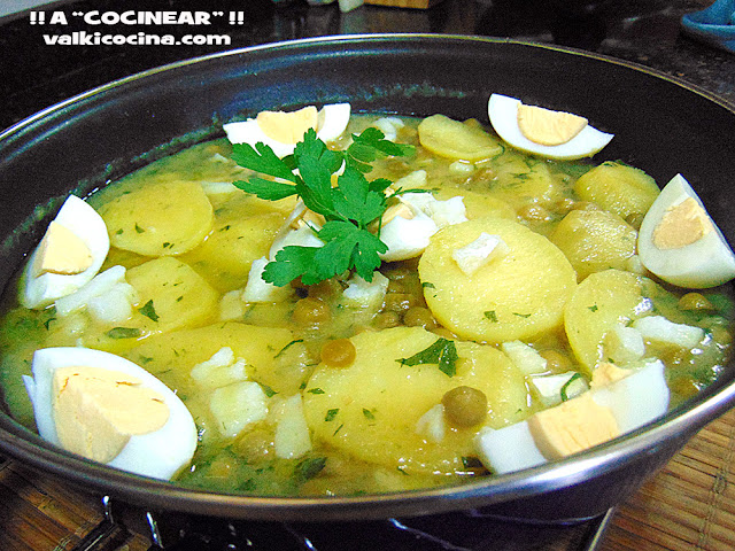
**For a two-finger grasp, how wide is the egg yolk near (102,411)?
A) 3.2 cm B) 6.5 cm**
A

